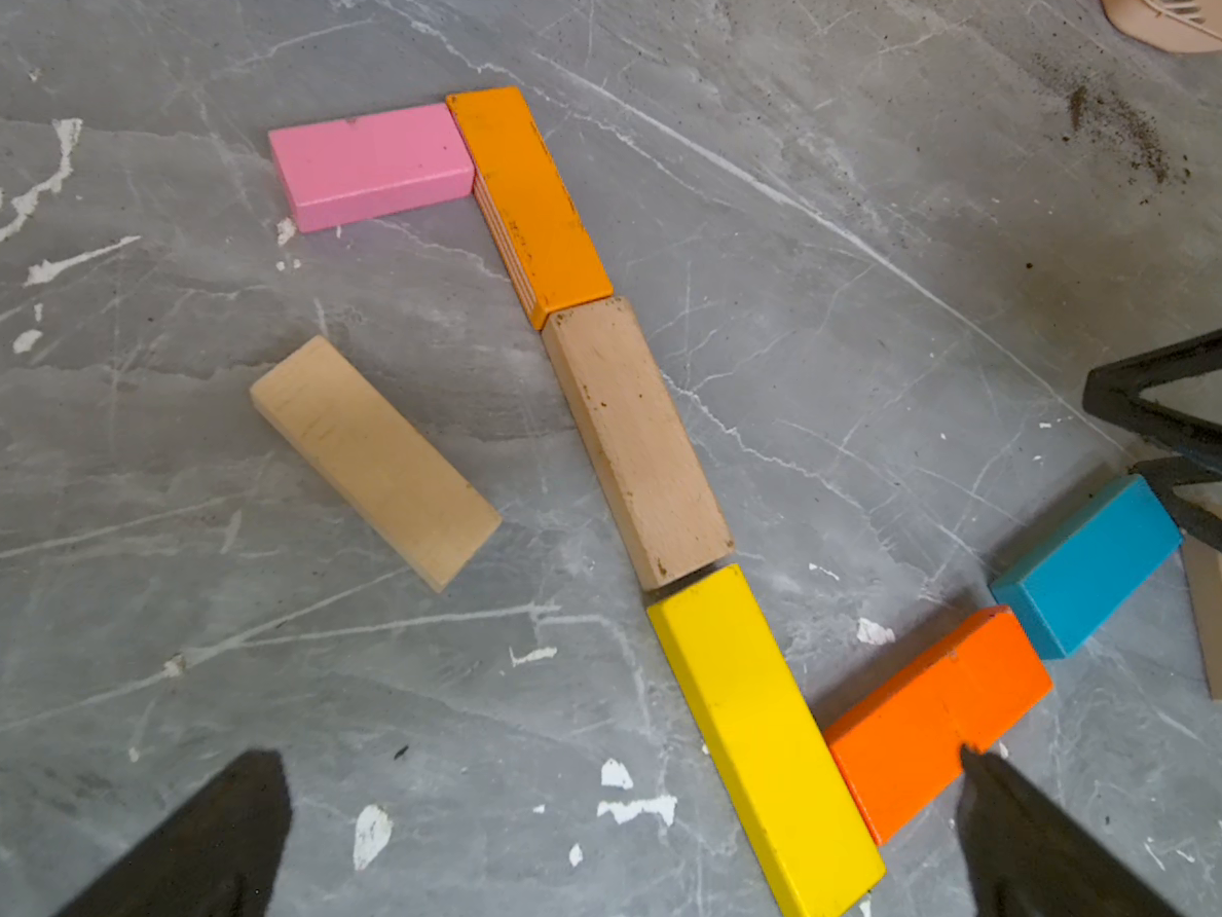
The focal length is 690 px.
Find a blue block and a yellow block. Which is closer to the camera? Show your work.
Blue block: at (1086, 567), depth ≈ 25.7 cm
Yellow block: at (743, 696), depth ≈ 20.0 cm
Compare the depths: 20.0 < 25.7
Closer to the camera: yellow block
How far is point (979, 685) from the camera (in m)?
0.226
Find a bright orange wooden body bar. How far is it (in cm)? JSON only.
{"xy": [969, 688], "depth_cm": 22.4}
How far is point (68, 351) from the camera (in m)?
0.193
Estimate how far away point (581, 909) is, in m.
0.182
